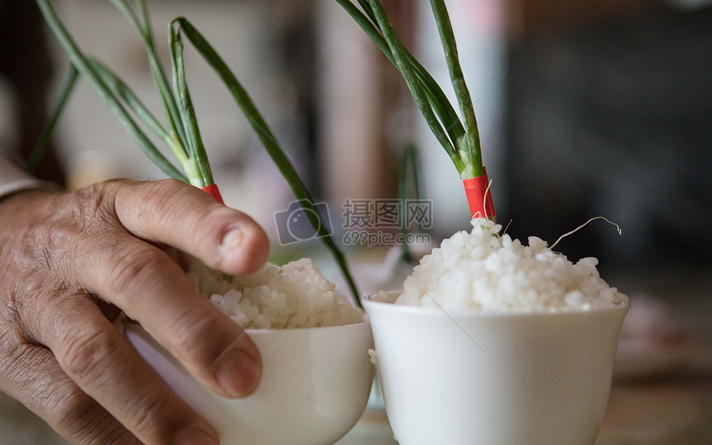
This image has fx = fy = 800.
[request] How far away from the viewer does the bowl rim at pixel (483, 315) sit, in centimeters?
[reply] 26.0 cm, roughly.
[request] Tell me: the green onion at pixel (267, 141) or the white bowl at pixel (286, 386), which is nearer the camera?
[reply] The nearer one is the white bowl.
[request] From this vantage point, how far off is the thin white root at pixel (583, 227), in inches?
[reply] It's 12.7 in away.
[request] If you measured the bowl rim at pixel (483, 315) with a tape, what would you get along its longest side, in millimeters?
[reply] It's about 90 mm long.
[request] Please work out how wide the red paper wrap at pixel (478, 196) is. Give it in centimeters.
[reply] Around 0.9 cm across.
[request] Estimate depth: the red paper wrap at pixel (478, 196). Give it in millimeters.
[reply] It's 301 mm away.
